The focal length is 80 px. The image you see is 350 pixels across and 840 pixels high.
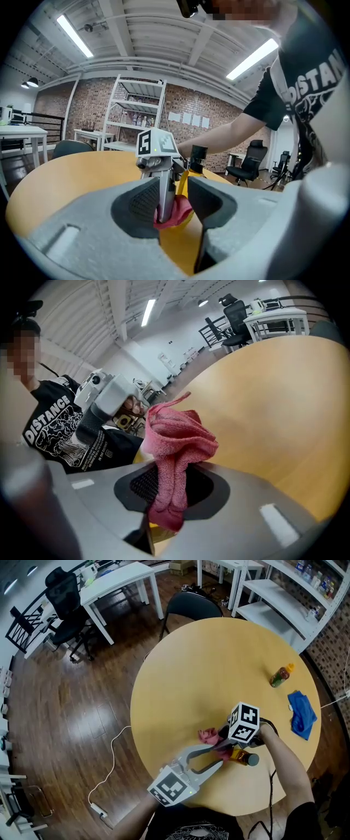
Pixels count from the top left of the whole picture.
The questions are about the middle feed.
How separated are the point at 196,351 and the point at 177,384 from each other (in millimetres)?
2604

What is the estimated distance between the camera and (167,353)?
3211 millimetres

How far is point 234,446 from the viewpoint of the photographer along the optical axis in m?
0.105

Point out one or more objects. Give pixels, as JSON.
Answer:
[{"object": "bottle", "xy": [159, 532]}, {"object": "cloth", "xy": [177, 439]}]

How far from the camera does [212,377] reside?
0.253 metres

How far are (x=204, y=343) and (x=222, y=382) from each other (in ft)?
18.467

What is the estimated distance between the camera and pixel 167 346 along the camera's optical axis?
3.105 m

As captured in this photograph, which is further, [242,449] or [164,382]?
[164,382]

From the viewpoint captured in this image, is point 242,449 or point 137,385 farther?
point 137,385

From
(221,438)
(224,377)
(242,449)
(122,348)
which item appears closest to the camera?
(242,449)

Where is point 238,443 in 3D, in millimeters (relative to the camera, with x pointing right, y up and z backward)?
(96, -38, -103)

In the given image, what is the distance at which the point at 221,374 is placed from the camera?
0.225m

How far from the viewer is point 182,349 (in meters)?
3.409

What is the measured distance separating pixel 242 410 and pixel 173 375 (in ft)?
13.270

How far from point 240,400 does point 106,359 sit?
426.9 centimetres

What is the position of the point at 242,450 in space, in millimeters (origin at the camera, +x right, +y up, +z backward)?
(98, -46, -94)

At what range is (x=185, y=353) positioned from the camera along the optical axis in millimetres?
3504

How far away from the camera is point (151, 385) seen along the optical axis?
2747 mm
